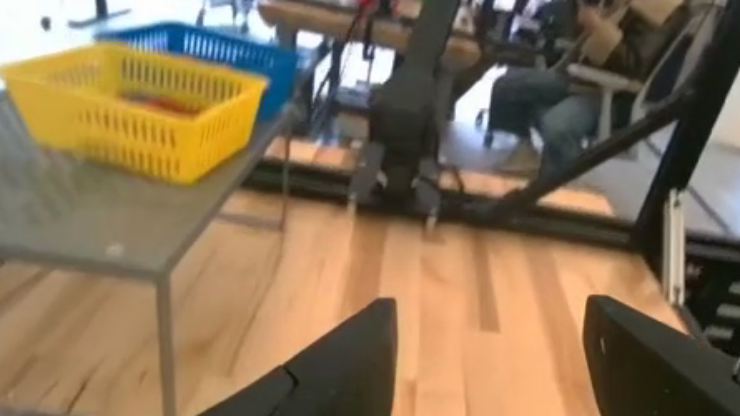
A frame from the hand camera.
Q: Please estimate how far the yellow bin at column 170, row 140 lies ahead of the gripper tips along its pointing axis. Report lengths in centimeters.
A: 27.5
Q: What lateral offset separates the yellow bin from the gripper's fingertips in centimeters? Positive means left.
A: 20.6
